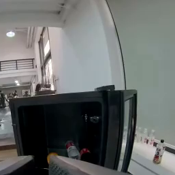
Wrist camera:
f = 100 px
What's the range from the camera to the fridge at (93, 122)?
0.44m
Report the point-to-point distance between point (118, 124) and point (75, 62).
2.08m
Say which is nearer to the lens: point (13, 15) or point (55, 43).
point (13, 15)
